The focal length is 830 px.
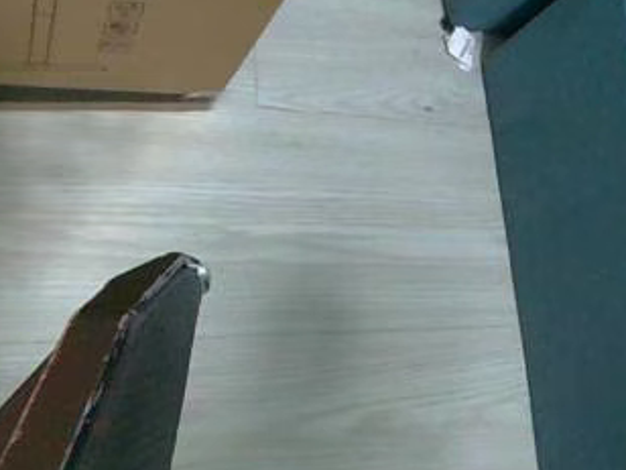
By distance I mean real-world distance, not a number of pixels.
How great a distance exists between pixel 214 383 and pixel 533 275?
1.032 feet

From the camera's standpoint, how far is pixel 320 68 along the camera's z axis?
2.546ft

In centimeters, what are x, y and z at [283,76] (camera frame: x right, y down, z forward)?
(-2.6, -14.6, 75.9)

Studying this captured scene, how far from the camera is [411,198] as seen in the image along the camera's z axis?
0.760 m

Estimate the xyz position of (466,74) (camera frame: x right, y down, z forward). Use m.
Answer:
(0.158, -0.166, 0.836)

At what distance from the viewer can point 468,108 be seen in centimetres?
82.1

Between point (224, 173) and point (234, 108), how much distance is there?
64 millimetres

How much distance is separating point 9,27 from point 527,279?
492 millimetres

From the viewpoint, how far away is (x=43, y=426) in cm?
7.6

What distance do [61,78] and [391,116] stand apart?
1.100 ft

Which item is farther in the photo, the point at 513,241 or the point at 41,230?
the point at 513,241

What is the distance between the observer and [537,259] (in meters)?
0.755

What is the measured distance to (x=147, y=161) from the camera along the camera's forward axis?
679 millimetres

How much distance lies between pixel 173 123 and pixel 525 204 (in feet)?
1.090

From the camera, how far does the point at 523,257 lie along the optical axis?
77.2 centimetres

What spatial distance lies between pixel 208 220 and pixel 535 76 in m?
0.339

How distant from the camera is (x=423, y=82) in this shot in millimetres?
814

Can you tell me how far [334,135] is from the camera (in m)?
0.756

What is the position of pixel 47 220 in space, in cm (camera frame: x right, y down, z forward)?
(-19.3, -1.2, 62.9)
